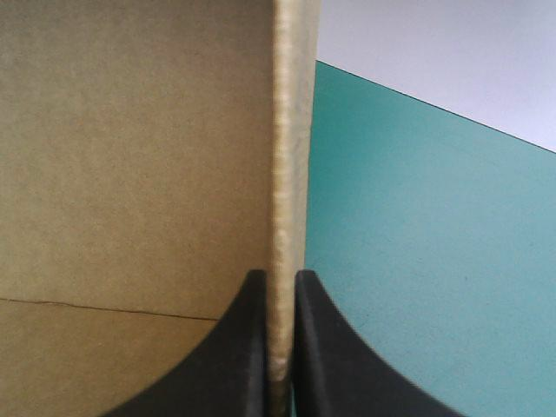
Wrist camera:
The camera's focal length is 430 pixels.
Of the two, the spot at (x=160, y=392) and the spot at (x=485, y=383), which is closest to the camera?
The spot at (x=160, y=392).

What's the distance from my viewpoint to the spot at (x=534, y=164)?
0.546 meters.

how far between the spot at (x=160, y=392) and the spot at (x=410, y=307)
0.444 meters.

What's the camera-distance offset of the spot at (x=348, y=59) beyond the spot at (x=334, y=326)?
0.577 meters.

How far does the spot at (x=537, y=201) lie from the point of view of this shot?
0.520 meters.

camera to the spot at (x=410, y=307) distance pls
0.466 meters.

